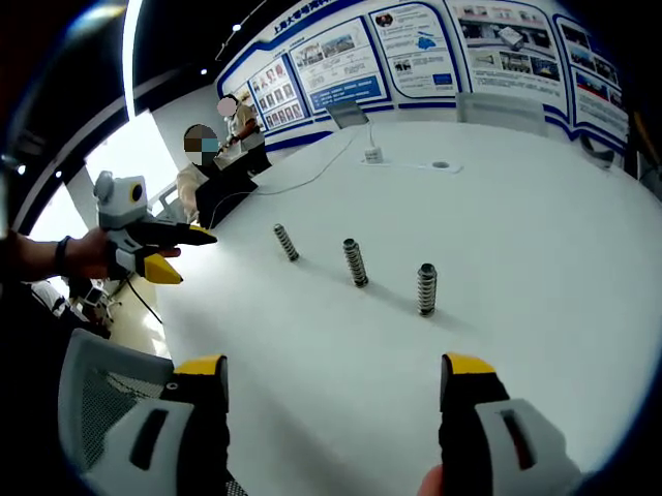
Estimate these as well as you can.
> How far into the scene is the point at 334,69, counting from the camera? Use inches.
70.2 inches or so.
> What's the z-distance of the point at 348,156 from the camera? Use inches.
About 24.1 inches.
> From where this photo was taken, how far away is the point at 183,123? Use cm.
The point at 183,123 sits about 290.5 centimetres away.
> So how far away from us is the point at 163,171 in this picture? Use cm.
283.7 centimetres from the camera.
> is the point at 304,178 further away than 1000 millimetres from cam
Nope.
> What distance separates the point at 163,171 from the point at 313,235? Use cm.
Around 427.3 centimetres.
